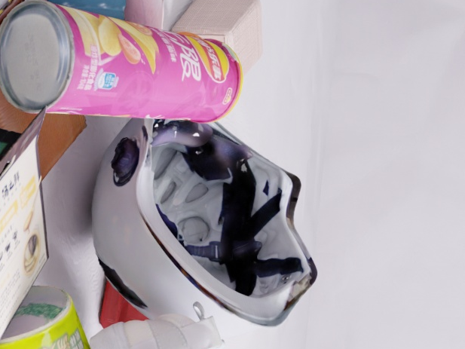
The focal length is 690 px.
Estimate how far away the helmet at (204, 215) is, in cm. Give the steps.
Edge pixels: (93, 246), (305, 246)
Real size ≈ 20.3 cm
Apparent size = 305 - 93 = 212 px
Distance from the camera = focal length × real size / apparent size = 690 × 20.3 / 212 = 66.1 cm
